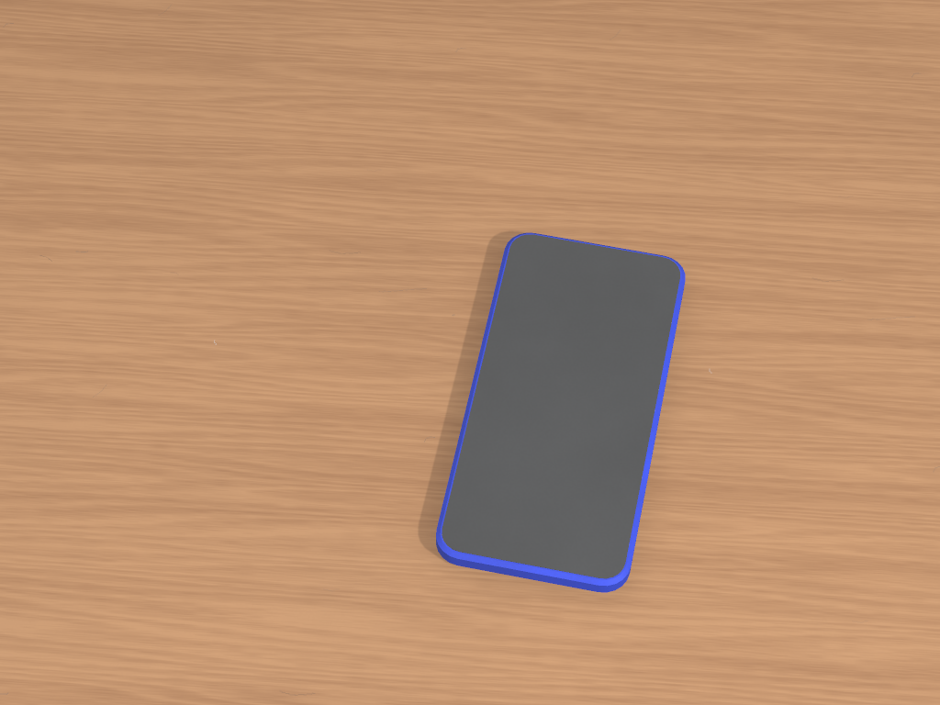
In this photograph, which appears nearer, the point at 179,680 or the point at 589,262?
the point at 179,680

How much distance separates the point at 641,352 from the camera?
87.4 cm

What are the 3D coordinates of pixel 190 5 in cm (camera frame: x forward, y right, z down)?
(97.3, -11.4, -14.2)

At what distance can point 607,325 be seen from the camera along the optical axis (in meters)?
0.880

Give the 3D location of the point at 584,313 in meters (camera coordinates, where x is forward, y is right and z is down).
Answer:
(0.883, 0.042, -0.014)

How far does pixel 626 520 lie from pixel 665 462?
33mm

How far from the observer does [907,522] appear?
0.846 m

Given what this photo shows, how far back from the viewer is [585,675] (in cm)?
81.2

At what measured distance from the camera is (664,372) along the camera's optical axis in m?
0.870

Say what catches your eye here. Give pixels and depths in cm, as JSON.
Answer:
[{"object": "phone", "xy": [563, 413], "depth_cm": 85.9}]

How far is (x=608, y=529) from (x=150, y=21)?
11.70 inches

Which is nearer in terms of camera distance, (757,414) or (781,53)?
(757,414)

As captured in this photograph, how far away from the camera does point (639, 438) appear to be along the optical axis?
854 millimetres

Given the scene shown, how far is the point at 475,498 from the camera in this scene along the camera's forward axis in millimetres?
839

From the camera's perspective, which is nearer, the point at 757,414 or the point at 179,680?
the point at 179,680

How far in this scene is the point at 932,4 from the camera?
3.213 ft

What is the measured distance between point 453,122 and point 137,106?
125 millimetres

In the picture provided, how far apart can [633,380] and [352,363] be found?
10.4cm
